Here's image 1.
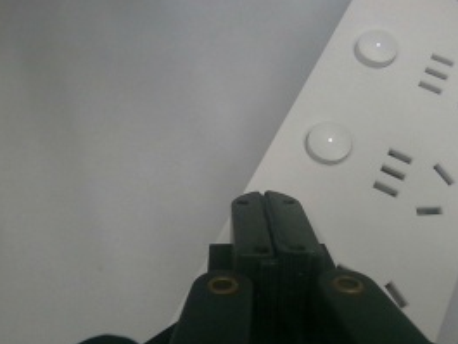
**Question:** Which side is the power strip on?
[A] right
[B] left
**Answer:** A

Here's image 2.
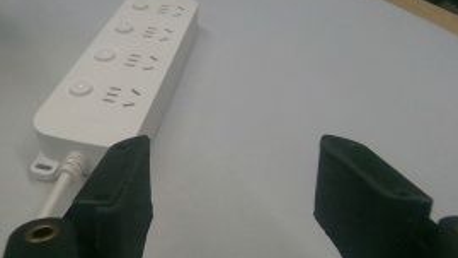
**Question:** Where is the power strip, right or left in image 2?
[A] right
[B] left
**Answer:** B

